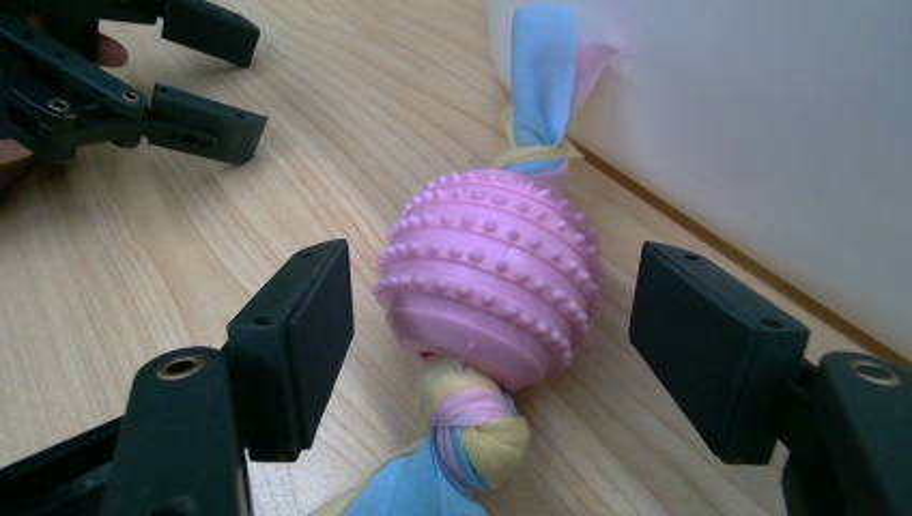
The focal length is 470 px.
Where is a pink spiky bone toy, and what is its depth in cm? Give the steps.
Pixel: (489, 289)
Edge pixels: (386, 247), (598, 297)
Apparent span = sqrt((598 - 386)^2 + (297 - 247)^2) = 218 px
Physical span: about 4.4 cm
Depth = focal length * physical span / apparent span = 470 * 4.4 / 218 = 9.5 cm
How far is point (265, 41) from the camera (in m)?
0.25
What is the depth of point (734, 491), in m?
0.12
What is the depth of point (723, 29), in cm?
10.1
